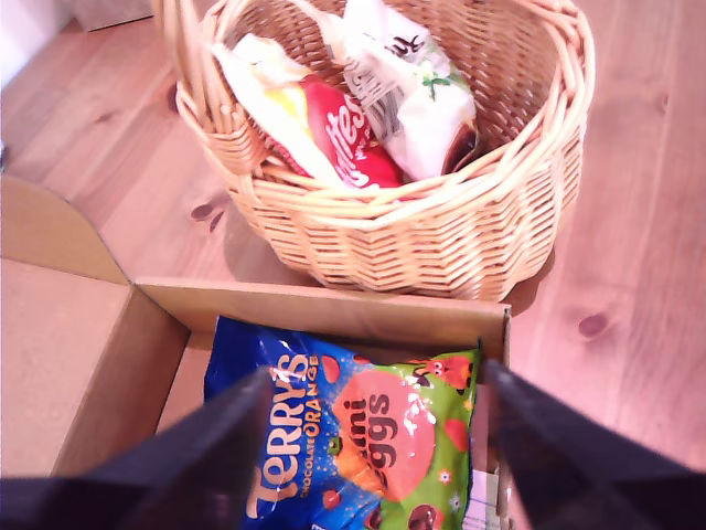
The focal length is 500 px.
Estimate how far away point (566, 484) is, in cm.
9.1
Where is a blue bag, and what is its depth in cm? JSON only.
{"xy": [353, 437], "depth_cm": 24.5}
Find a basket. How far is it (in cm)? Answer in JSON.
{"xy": [409, 225], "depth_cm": 20.3}
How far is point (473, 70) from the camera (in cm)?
31.1
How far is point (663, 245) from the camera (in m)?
0.294
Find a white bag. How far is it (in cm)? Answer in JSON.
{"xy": [414, 87], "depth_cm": 22.2}
